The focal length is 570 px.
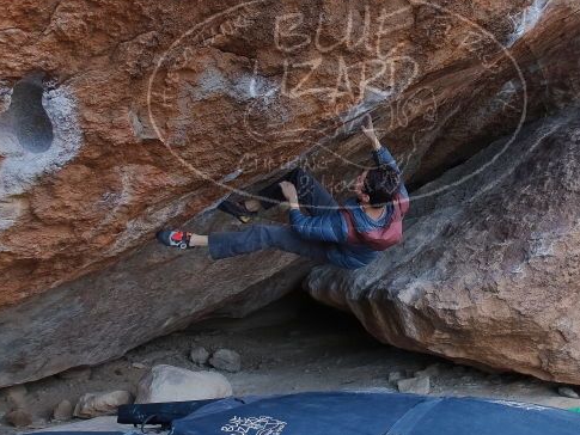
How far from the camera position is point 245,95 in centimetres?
276

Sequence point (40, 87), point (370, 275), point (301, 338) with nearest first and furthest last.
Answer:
point (40, 87), point (370, 275), point (301, 338)

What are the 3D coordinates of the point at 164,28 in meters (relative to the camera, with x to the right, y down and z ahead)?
(-0.50, -0.77, 2.38)

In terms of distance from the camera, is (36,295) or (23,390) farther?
(23,390)

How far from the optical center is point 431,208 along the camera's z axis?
16.0ft

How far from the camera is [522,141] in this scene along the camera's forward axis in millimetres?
4642

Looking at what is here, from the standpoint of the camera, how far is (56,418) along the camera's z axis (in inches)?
176

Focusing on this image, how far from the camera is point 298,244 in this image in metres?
3.37

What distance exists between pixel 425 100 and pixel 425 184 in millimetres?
1842

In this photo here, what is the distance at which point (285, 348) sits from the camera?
617cm

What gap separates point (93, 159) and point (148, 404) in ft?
5.29

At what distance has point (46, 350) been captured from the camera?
4224mm

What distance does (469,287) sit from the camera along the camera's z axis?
3812 millimetres

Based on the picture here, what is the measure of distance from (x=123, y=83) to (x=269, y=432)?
176cm

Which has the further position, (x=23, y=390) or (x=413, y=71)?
(x=23, y=390)

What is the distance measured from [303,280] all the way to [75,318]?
2.58m

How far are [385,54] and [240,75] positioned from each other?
29.1 inches

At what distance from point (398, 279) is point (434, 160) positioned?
5.54ft

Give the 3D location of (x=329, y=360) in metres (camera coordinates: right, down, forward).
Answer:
(0.39, 1.39, 5.51)

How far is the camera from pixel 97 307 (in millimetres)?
4121

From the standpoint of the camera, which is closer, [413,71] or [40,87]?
[40,87]

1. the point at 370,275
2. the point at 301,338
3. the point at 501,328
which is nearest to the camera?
the point at 501,328

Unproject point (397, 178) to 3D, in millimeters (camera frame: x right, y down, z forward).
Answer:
(595, -214, 3110)
